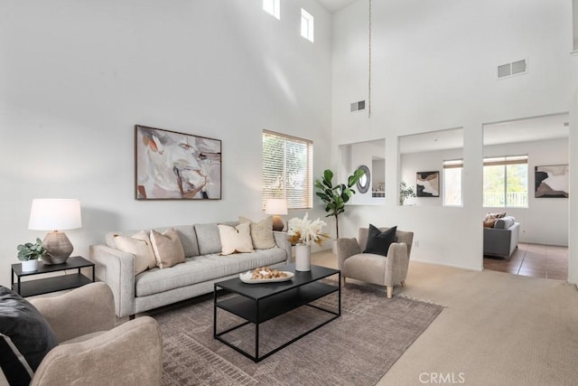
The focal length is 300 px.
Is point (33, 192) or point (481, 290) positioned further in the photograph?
point (481, 290)

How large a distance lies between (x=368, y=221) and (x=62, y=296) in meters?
5.39

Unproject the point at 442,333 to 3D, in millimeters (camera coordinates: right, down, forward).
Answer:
(1363, 1239, 2641)

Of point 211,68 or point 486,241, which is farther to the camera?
point 486,241

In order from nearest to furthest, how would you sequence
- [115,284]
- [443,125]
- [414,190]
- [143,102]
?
[115,284], [143,102], [443,125], [414,190]

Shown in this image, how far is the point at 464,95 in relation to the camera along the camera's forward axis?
5.06 meters

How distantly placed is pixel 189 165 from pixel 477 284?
170 inches

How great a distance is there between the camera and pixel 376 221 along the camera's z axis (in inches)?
241

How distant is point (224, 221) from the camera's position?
4652 millimetres

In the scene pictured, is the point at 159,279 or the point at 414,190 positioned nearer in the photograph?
the point at 159,279

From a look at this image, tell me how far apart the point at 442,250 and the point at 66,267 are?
5414 millimetres

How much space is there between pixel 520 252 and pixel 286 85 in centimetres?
628

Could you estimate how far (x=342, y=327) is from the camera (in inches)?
107

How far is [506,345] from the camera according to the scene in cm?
242

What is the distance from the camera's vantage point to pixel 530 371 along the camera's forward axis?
2.07 meters

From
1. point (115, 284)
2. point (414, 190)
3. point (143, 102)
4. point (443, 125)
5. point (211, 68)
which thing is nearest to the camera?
point (115, 284)

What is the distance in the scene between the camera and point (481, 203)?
4.81 metres

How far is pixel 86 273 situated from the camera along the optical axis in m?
3.18

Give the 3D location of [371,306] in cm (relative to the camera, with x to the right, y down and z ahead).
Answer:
(90, 124, 324)

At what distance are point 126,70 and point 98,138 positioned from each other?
0.90m

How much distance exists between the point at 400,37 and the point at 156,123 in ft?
15.8

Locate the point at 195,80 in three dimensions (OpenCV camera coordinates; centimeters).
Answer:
(-134, -160, 426)

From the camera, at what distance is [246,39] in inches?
194
